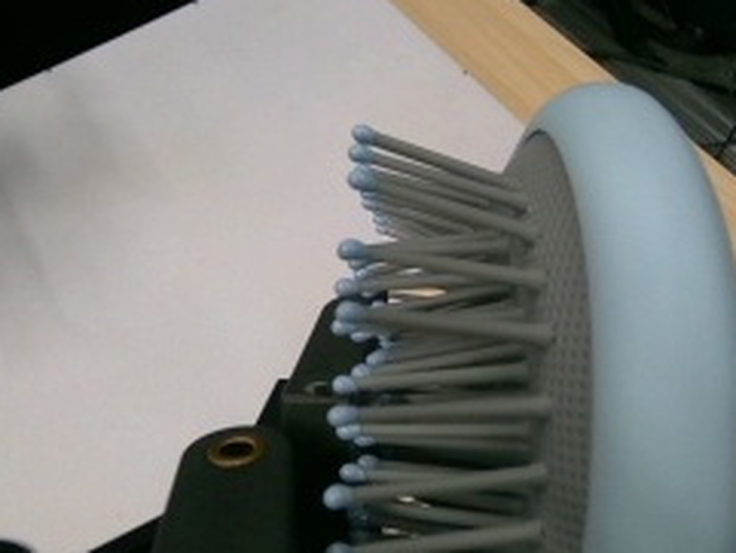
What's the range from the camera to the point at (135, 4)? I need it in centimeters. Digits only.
61.9
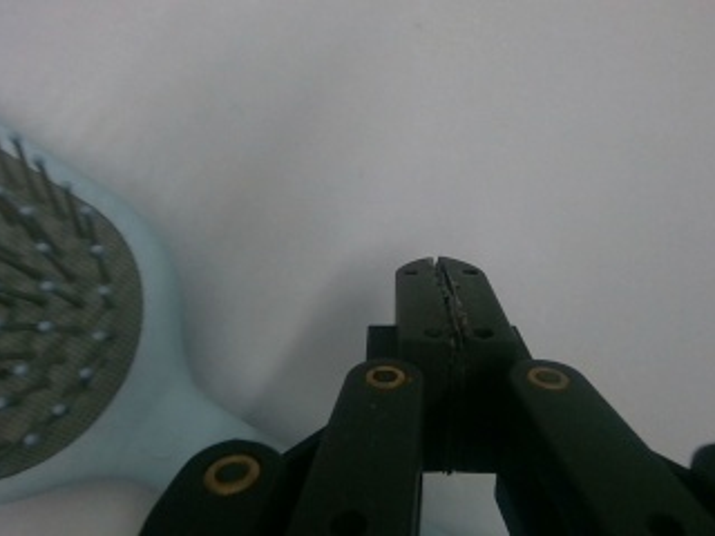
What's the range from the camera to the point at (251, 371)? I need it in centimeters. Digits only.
12.5
